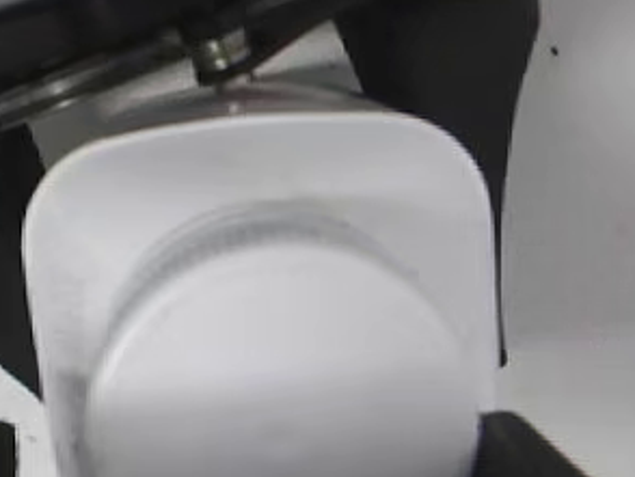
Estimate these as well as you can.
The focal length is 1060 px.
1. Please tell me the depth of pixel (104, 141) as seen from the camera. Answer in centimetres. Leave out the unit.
12.2
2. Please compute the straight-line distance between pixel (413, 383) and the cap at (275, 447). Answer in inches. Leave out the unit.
0.6
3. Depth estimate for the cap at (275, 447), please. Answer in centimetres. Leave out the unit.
10.0
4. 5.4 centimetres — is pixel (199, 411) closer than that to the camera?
No.
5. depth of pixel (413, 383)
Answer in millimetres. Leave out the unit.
101
